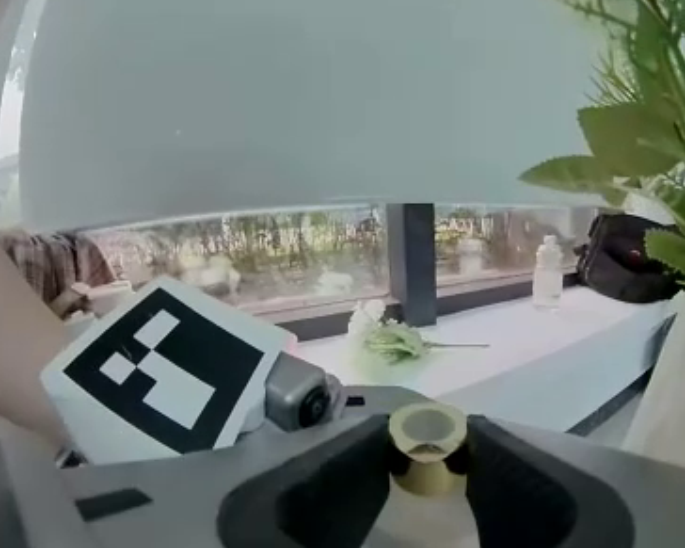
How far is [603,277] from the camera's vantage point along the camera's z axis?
0.635 m

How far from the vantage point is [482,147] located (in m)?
0.579

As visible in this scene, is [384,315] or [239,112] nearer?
[239,112]

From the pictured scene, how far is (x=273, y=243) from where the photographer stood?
2.381 feet

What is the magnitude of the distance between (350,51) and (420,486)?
2.197 feet

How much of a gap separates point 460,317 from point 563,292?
410 millimetres

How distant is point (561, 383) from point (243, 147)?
2.669 ft

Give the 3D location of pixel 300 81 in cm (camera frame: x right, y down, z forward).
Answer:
(-9.7, -36.0, 49.8)

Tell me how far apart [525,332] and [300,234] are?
602 millimetres

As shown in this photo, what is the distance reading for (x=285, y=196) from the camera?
52.5 cm

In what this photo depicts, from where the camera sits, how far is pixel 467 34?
52.4 centimetres

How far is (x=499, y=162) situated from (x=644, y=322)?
684mm

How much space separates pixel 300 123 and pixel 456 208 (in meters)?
0.488

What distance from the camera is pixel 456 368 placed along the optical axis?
0.483 m

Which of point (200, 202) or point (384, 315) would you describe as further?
point (384, 315)

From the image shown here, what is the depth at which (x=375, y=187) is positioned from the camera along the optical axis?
551 millimetres

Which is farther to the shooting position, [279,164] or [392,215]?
[392,215]

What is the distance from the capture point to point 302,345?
64.4cm

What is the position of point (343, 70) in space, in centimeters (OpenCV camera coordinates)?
(-1.8, -40.0, 50.5)

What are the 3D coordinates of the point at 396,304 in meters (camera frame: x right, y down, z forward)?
(0.126, 0.073, 0.671)

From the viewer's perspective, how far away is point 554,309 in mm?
627
